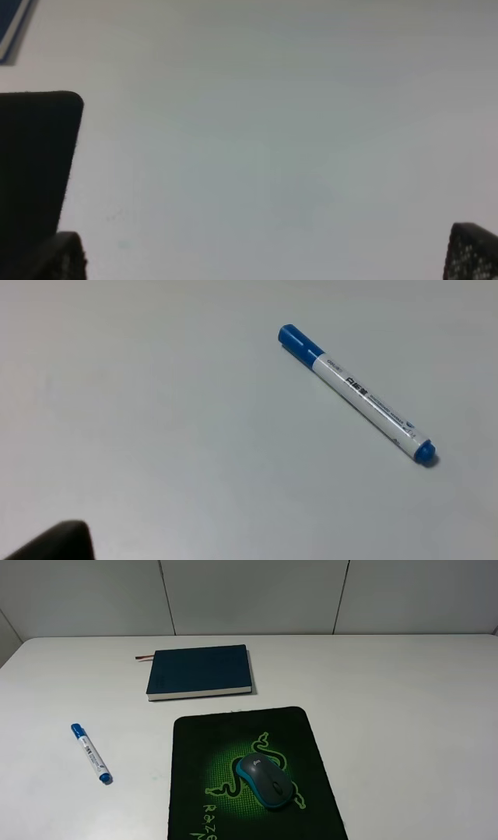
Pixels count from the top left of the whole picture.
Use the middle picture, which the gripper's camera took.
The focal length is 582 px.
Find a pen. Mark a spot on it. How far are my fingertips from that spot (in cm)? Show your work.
Where the fingertips would meet: pixel (329, 555), depth ≈ 12.4 cm
Pen: pixel (359, 393), depth ≈ 38.4 cm
Ahead = object depth - fingertip depth = 38.4 - 12.4 = 26.0 cm
Right of the fingertips ≈ 2.7 cm
Down from the fingertips ≈ -4.3 cm
Distance = √(ahead² + right² + down²) = √(26.0² + 2.7² + (-4.3)²) = 26.5 cm
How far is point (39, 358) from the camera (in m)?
0.41
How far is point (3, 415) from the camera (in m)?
0.39
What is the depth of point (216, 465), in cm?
37.0
